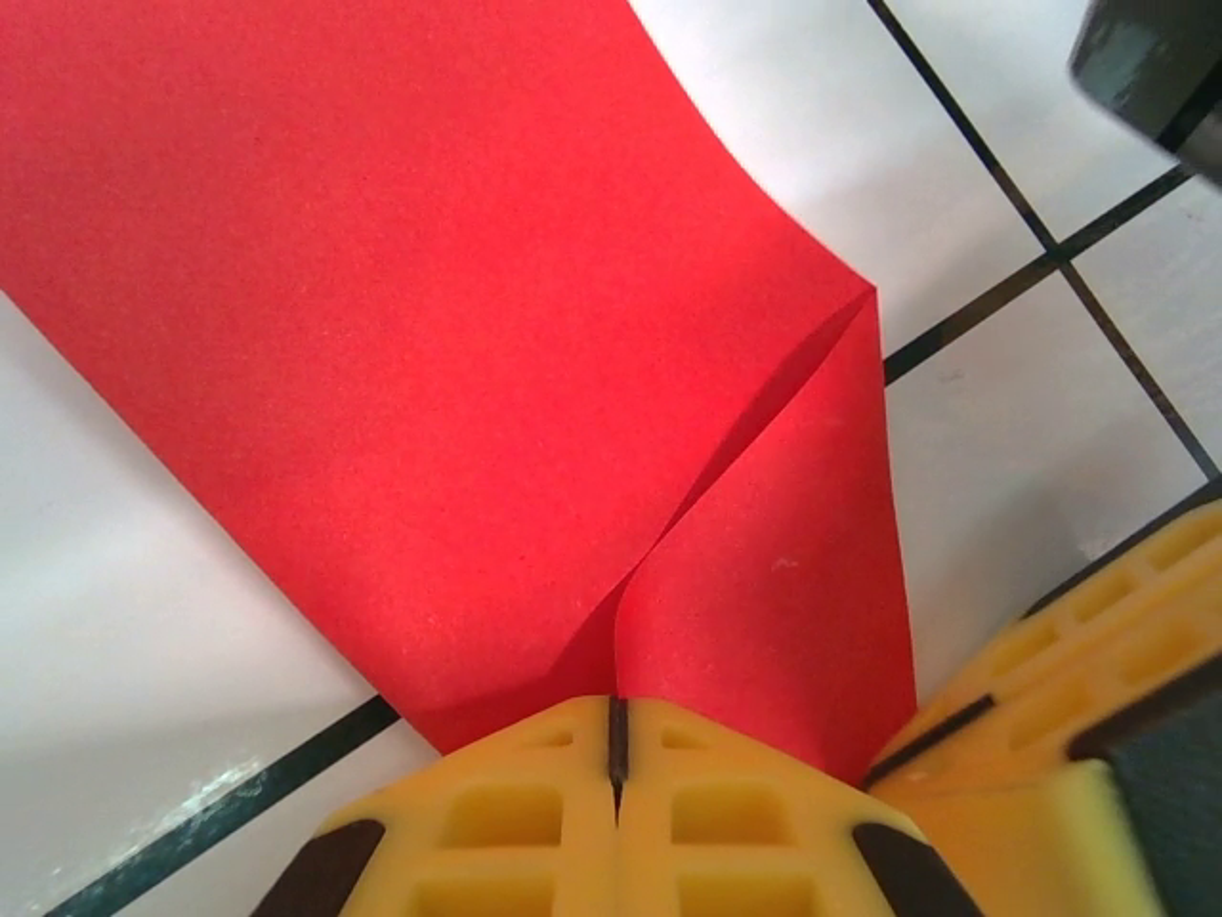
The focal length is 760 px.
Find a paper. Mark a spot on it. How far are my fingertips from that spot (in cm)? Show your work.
Where the fingertips would meet: at (618, 738), depth ≈ 9.4 cm
Paper: at (440, 363), depth ≈ 10.3 cm
Ahead = object depth - fingertip depth = 10.3 - 9.4 = 0.9 cm
Right of the fingertips ≈ -2.4 cm
Down from the fingertips ≈ -4.8 cm
Distance = sqrt(ahead^2 + right^2 + down^2) = sqrt(0.9^2 + (-2.4)^2 + (-4.8)^2) = 5.4 cm
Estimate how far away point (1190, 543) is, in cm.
9.3
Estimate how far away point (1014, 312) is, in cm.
13.7
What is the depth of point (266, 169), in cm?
10.2
